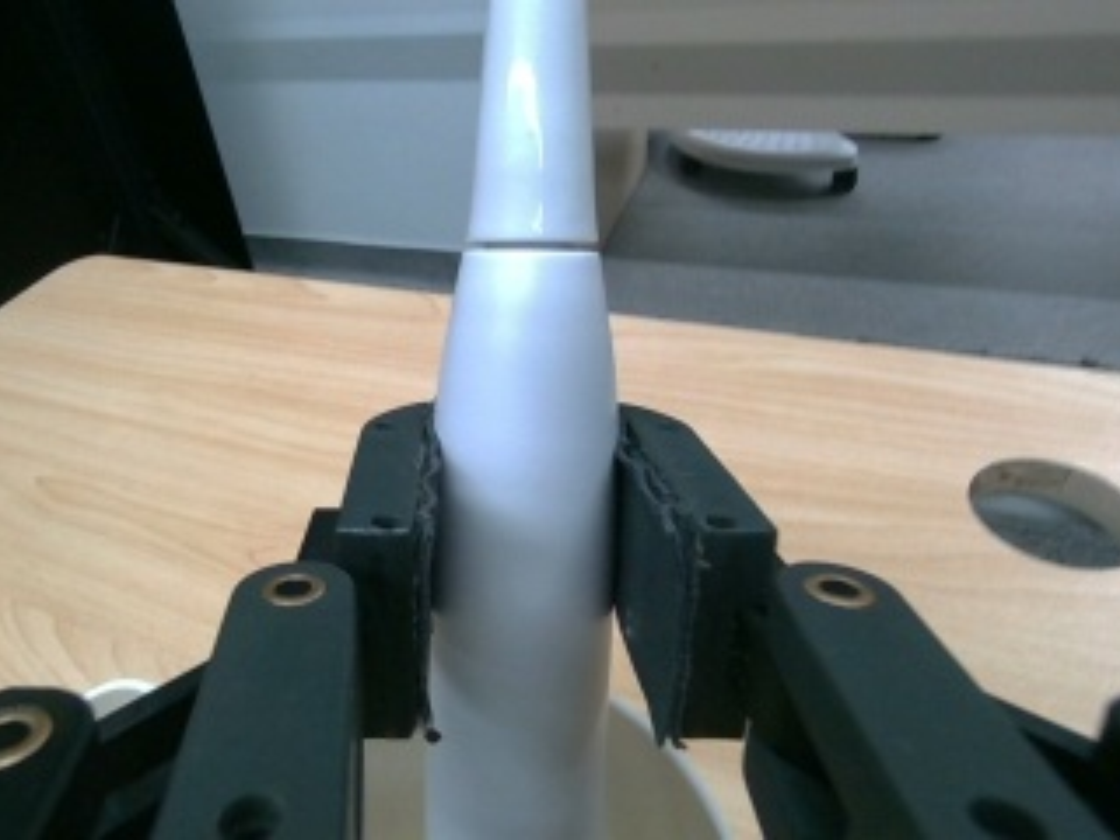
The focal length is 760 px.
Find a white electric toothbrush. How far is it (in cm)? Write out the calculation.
Location: (523, 407)
Edge pixels: (435, 418), (613, 422)
Apparent size = √((613 − 435)² + (422 − 418)²) = 178 px
Actual size ≈ 2.2 cm
Distance = focal length × actual size ÷ apparent size = 760 × 2.2 ÷ 178 = 9.4 cm
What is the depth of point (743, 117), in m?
1.167
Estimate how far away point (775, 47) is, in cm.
109.0
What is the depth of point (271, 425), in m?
0.345
